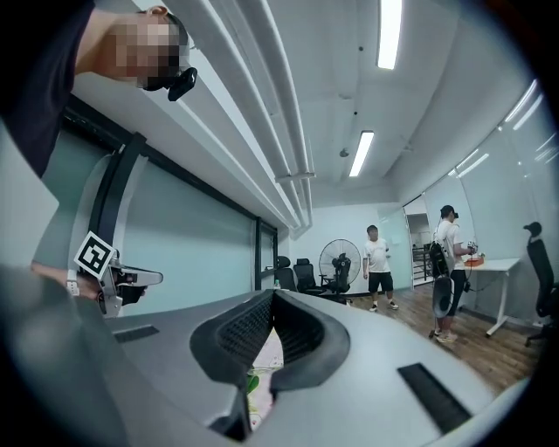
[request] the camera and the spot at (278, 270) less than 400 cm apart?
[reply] yes
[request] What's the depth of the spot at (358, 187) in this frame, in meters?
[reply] 3.430 m
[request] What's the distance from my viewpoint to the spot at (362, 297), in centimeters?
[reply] 274.4 cm
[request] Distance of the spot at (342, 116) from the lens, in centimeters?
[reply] 165.1 cm
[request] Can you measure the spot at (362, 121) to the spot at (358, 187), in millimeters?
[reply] 2030 mm
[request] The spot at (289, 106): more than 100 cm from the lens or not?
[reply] no
